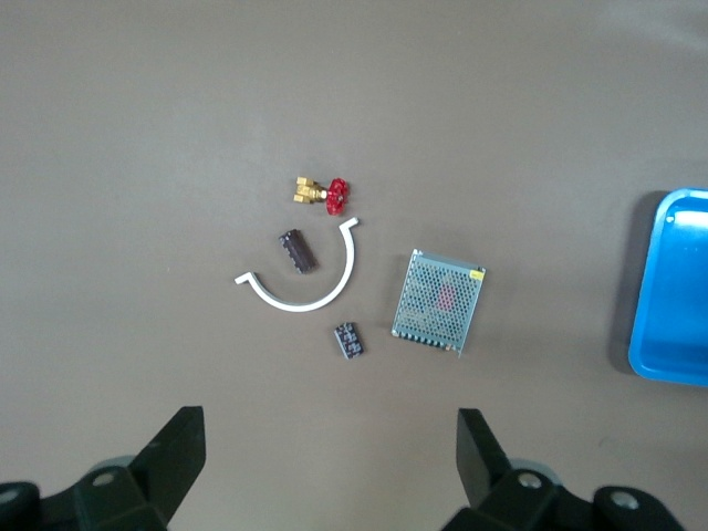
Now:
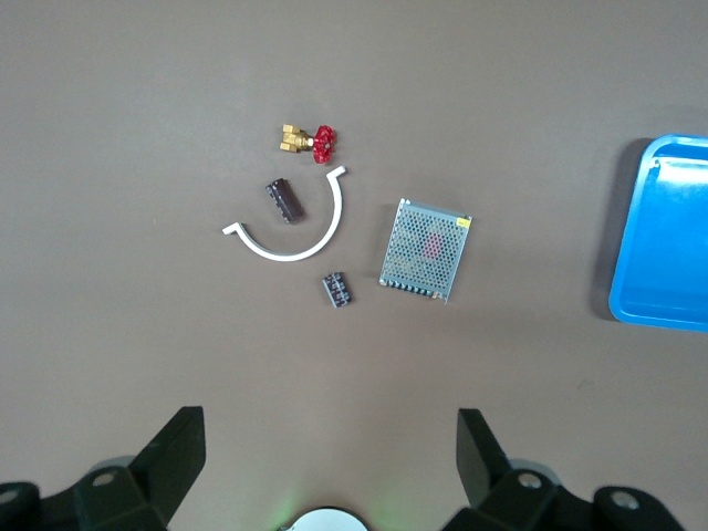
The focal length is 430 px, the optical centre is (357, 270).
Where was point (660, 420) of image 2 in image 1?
[690, 483]
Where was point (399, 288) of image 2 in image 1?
[412, 339]
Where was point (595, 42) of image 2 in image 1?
[605, 98]
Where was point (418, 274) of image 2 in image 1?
[431, 326]
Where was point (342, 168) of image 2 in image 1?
[355, 220]
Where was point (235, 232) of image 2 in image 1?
[247, 282]
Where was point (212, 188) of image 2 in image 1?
[226, 238]
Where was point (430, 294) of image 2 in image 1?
[444, 346]
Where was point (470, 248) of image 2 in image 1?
[484, 300]
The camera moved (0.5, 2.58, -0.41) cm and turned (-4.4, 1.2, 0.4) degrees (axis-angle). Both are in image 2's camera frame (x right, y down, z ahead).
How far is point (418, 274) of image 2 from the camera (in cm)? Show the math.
Match in image 1: (431, 326)
Lens distortion: small
Corrected for the turn = (431, 326) rotated by (4.4, -1.2, -0.4) degrees = (422, 292)
Parallax in y = 292 - 274 = 18 px
Pixels from centre = 292 - 270 = 22 px
Depth = (focal length * move down - pixels from centre * move ahead) / parallax = (430 * 2.58 - 22 * (-0.41)) / 18 = (1109.4 - (-9.02)) / 18 = 1118.42 / 18 = 62.1 cm
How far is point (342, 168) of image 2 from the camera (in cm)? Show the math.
Match in image 1: (355, 220)
Lens distortion: small
Corrected for the turn = (355, 220) rotated by (4.4, -1.2, -0.4) degrees = (345, 186)
Parallax in y = 186 - 168 = 18 px
Pixels from centre = 186 - 270 = -84 px
Depth = (focal length * move down - pixels from centre * move ahead) / parallax = (430 * 2.58 - (-84) * (-0.41)) / 18 = (1109.4 - 34.44) / 18 = 1074.96 / 18 = 59.7 cm
